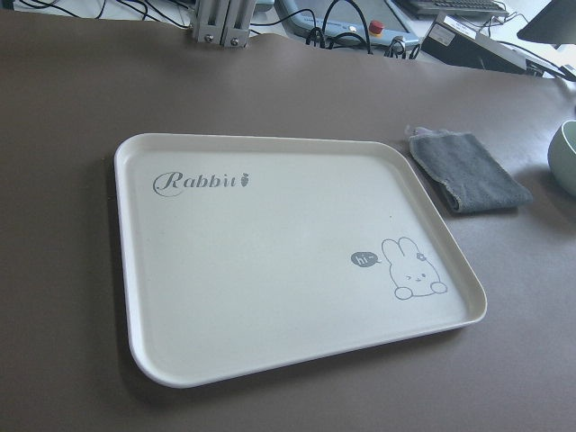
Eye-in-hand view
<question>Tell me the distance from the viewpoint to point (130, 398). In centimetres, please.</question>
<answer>25.0</answer>
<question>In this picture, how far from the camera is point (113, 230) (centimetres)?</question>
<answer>31.5</answer>
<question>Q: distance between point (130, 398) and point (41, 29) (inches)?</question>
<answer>15.3</answer>
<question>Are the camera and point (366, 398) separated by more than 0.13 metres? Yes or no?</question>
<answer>Yes.</answer>
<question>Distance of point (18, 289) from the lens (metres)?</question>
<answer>0.267</answer>
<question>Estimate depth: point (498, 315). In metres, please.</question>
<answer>0.389</answer>
